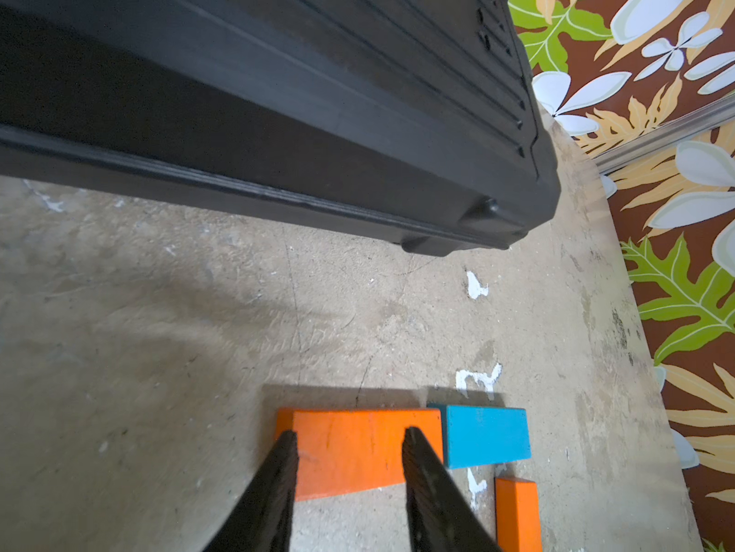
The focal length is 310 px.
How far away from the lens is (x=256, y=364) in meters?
0.126

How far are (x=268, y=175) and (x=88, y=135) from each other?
4.3cm

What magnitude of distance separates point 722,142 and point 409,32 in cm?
82.8

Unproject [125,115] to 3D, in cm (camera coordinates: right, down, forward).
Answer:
(-5.4, -3.4, 6.6)

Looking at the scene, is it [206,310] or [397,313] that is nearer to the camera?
[206,310]

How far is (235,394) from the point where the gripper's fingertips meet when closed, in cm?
5.3

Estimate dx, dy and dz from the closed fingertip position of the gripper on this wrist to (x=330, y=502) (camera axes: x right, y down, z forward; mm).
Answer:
(-12, 42, 38)

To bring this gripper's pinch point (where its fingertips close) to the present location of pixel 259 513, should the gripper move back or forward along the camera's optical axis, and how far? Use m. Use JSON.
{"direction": "back", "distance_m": 0.032}

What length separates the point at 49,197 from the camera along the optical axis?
0.313 ft

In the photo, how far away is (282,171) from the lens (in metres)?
0.095

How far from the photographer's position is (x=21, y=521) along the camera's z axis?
7.8 cm

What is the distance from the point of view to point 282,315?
139mm

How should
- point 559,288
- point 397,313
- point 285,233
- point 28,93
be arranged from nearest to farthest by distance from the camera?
point 28,93 → point 285,233 → point 397,313 → point 559,288

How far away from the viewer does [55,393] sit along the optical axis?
0.087 m

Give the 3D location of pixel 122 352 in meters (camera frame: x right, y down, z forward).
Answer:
(-0.081, 0.023, 0.099)

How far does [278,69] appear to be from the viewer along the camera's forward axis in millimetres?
73

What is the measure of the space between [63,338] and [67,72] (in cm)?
7.3

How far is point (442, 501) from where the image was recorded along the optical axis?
2.66 inches

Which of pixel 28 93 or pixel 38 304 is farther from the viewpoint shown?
pixel 38 304

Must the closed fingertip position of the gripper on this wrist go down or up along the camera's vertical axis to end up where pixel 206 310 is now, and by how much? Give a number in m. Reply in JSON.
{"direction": "up", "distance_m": 0.036}

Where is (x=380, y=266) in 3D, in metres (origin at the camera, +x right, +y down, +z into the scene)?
(0.008, -0.006, 0.186)

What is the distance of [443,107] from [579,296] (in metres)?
0.379

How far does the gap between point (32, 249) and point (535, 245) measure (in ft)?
1.275

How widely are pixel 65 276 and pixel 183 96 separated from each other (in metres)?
0.072

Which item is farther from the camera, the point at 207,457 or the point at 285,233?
the point at 285,233

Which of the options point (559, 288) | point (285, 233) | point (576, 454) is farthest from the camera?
point (559, 288)

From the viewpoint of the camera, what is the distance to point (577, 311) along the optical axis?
38.5 cm
